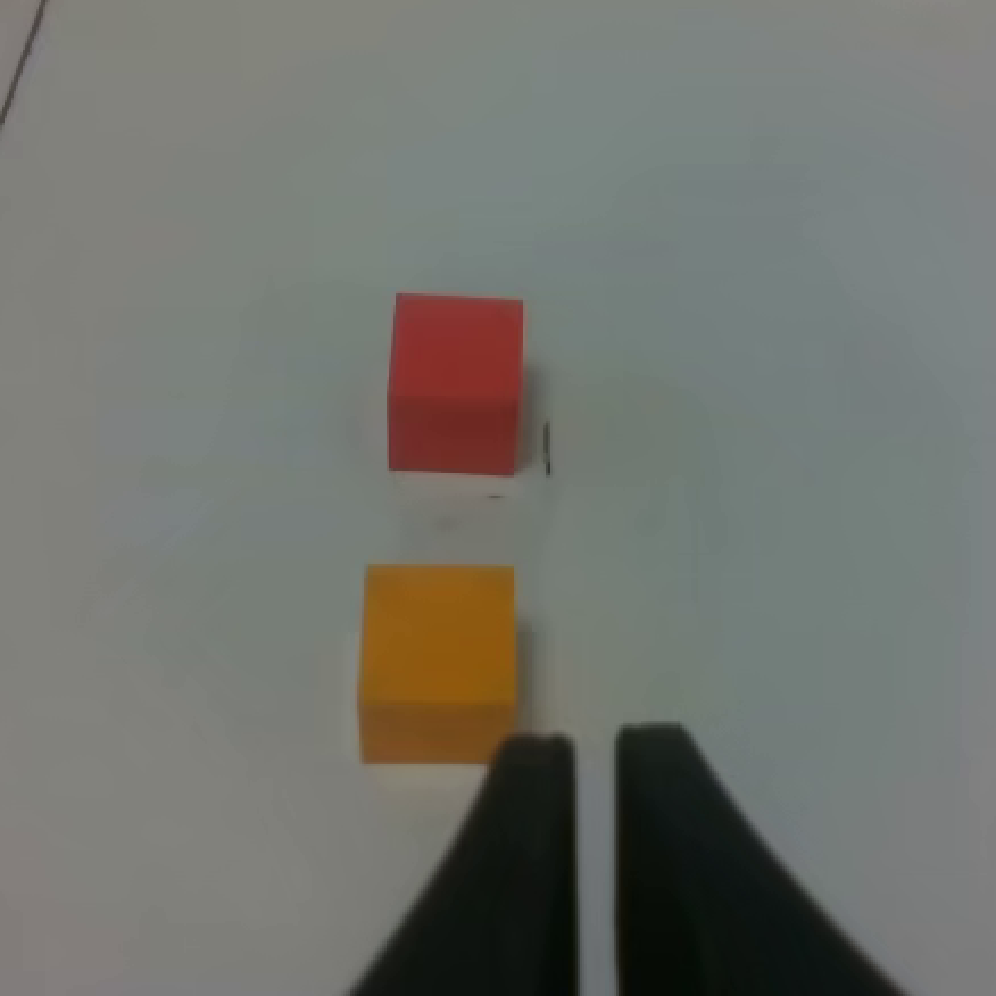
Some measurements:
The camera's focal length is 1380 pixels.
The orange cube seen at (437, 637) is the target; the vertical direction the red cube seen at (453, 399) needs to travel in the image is down.
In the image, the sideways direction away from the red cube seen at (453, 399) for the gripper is right.
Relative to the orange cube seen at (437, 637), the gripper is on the right.
